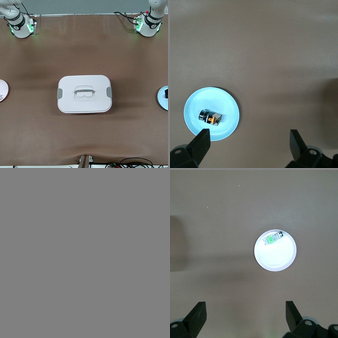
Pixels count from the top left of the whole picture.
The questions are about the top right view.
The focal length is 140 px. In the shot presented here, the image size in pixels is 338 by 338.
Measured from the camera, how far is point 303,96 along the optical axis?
45.3 cm

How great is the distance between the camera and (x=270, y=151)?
1.569 feet

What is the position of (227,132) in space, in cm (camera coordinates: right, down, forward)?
(-9.1, 16.5, 46.5)

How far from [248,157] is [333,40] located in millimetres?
495

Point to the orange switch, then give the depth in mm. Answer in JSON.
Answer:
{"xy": [210, 117], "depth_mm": 435}

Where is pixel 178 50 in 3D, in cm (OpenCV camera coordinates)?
(-24.5, -10.8, 45.0)

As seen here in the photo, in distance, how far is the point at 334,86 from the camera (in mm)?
446

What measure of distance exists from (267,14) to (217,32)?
17.0cm

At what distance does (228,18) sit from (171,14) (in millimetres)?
179

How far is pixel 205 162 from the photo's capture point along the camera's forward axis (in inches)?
19.31

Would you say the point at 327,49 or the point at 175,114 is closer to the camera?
the point at 327,49

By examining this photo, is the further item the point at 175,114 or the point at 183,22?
the point at 175,114

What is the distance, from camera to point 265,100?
45.9cm

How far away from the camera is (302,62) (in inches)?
17.36

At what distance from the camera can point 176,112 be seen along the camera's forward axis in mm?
474

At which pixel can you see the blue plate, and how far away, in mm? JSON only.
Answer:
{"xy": [225, 106], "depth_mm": 461}

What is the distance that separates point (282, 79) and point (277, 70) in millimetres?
33

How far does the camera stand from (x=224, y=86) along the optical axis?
0.459 meters
